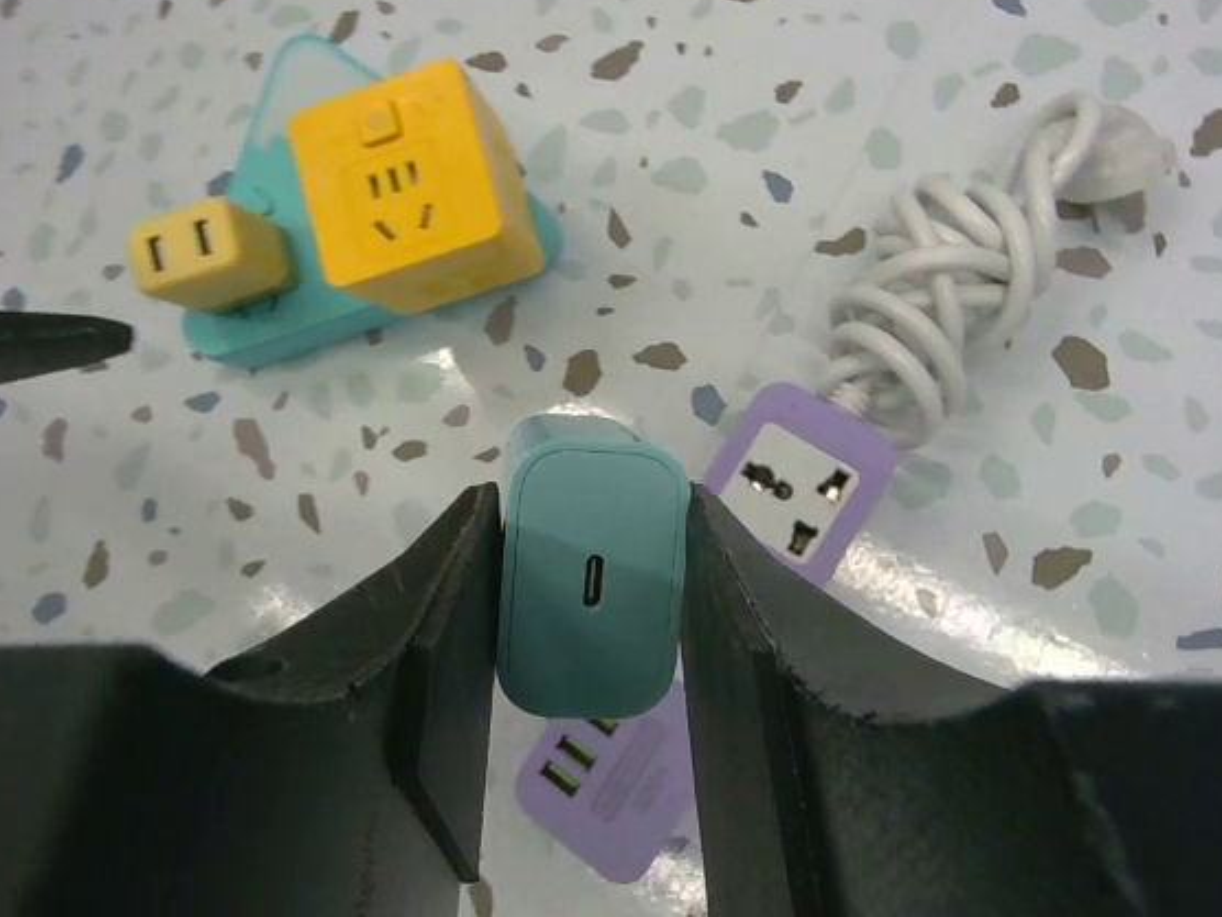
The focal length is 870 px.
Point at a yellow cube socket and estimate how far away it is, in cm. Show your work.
Pixel: (216, 256)
Opposite edges: (139, 281), (281, 233)
Size in the image = sqrt((281 - 139)^2 + (281 - 233)^2) = 150 px
Physical size: about 5.0 cm
Depth = focal length * physical size / size in the image = 870 * 5.0 / 150 = 29.0 cm
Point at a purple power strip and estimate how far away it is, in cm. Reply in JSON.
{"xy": [616, 808], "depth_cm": 25.9}
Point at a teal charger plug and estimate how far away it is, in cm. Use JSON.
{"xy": [596, 498], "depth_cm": 12.7}
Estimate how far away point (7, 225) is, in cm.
41.2
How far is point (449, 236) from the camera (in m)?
0.259
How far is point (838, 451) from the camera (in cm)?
26.6
